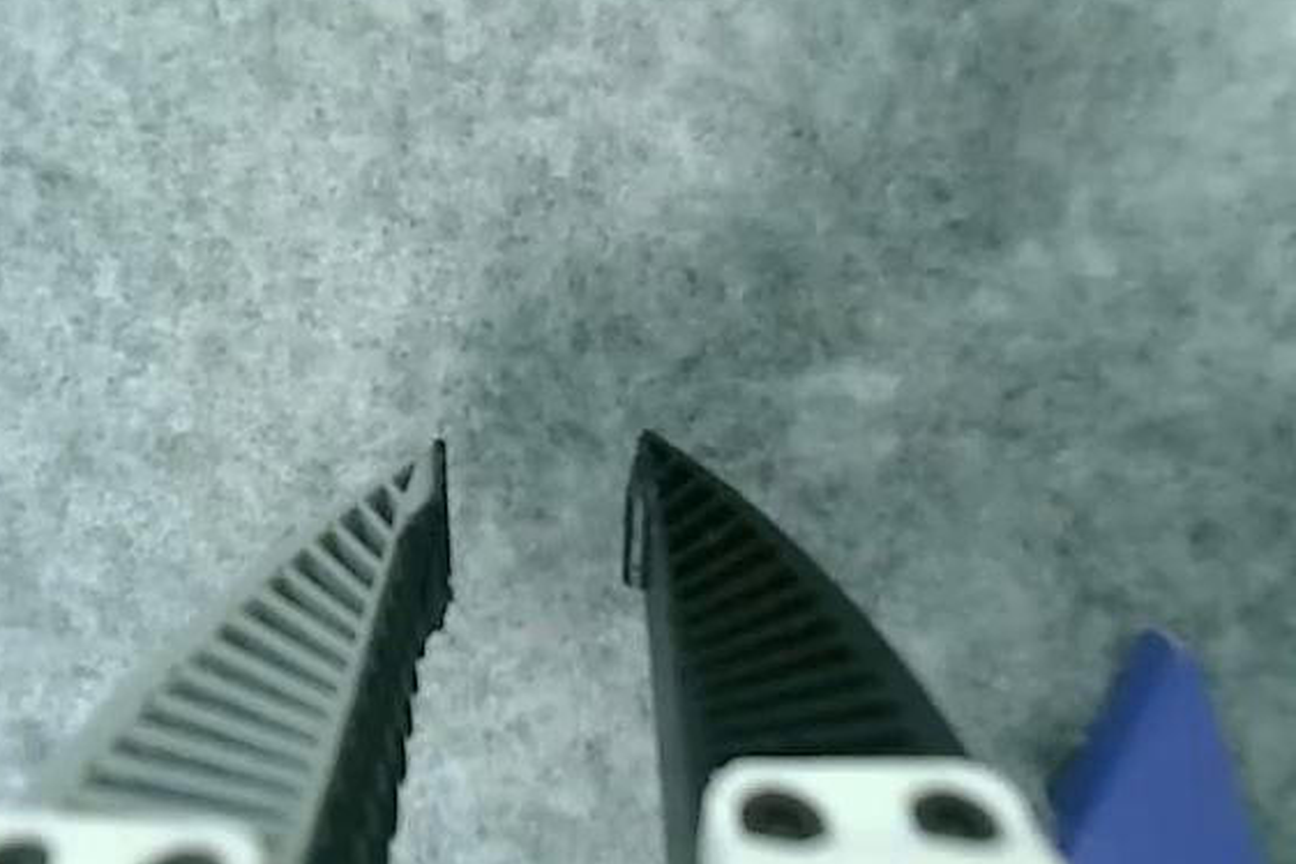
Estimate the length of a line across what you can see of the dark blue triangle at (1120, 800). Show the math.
Actual size ≈ 2.1 cm
Opposite edges: (1053, 823), (1232, 763)
Apparent size = √((1232 − 1053)² + (823 − 763)²) = 189 px
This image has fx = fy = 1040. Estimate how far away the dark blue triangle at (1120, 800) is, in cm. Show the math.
Distance = focal length × actual size / apparent size = 1040 × 2.1 / 189 = 11.6 cm
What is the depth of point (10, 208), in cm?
13.2
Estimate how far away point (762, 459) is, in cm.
12.6
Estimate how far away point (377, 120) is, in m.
0.124
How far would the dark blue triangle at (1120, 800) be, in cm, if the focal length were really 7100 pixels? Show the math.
Distance = focal length × actual size / apparent size = 7100 × 2.1 / 189 = 78.9 cm
